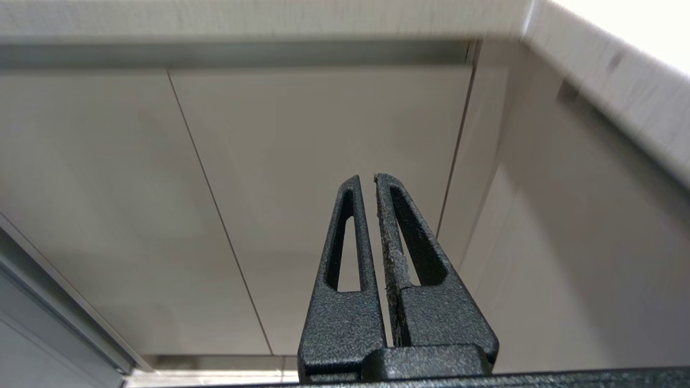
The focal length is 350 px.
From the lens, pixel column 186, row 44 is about 33.3 centimetres away.
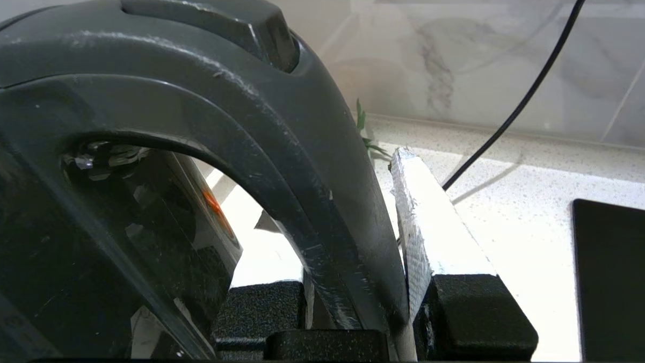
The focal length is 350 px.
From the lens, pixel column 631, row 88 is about 40.2 centimetres away.
